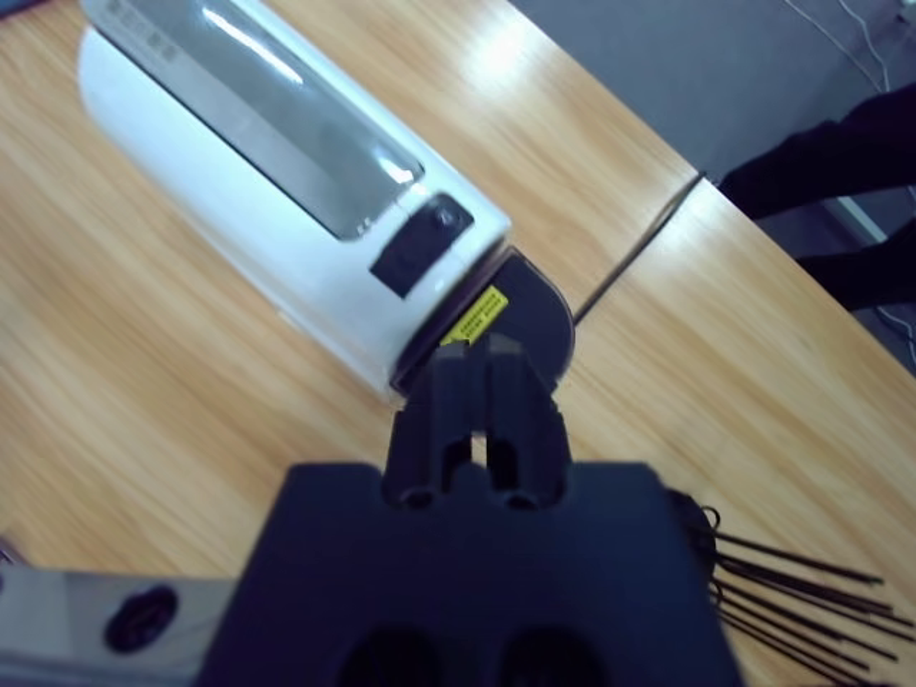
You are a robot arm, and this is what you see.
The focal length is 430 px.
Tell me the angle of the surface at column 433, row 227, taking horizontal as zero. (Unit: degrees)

3 degrees

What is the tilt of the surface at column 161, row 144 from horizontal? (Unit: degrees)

52 degrees

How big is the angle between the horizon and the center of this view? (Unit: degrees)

76 degrees

